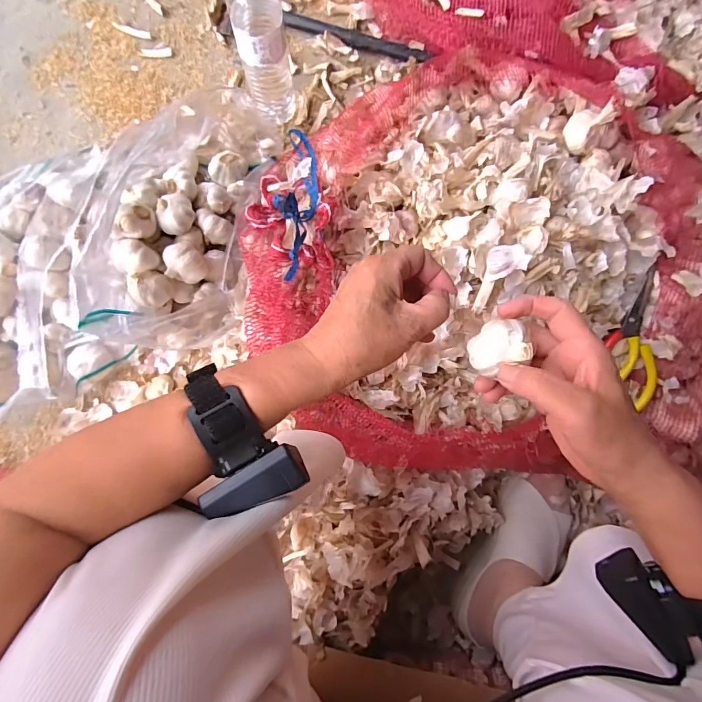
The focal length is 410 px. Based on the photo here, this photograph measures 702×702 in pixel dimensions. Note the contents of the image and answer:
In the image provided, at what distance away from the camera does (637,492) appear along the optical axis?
0.258 m

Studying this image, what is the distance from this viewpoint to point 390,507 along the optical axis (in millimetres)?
482

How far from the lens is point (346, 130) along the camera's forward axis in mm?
520

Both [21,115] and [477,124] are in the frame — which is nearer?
[477,124]

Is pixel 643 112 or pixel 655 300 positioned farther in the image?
pixel 643 112

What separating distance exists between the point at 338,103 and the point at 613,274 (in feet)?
1.482

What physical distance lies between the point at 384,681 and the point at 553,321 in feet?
1.421

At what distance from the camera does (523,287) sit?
48.6 cm

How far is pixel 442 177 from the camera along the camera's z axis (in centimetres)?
51.1

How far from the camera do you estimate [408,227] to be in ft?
1.756

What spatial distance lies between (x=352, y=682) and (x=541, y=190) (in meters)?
0.604

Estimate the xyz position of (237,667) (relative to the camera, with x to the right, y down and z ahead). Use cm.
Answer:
(-4.9, 13.6, 17.5)

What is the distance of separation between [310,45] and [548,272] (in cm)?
50.4

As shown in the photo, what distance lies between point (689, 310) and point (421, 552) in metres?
0.428

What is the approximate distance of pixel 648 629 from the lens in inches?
11.55

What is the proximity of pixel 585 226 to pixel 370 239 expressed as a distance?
0.259 meters

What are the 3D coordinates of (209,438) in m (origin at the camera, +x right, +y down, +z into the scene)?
(-0.089, 0.055, 0.256)

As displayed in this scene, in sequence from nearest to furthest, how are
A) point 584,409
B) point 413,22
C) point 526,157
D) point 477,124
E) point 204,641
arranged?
1. point 204,641
2. point 584,409
3. point 526,157
4. point 477,124
5. point 413,22

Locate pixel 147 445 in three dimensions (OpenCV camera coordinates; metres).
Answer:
(-0.123, 0.057, 0.245)

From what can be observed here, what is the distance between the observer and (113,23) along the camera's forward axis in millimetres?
624

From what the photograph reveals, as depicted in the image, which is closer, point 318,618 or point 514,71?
point 318,618

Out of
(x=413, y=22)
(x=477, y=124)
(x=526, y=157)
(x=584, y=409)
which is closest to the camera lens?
(x=584, y=409)

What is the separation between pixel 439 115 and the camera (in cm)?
49.8
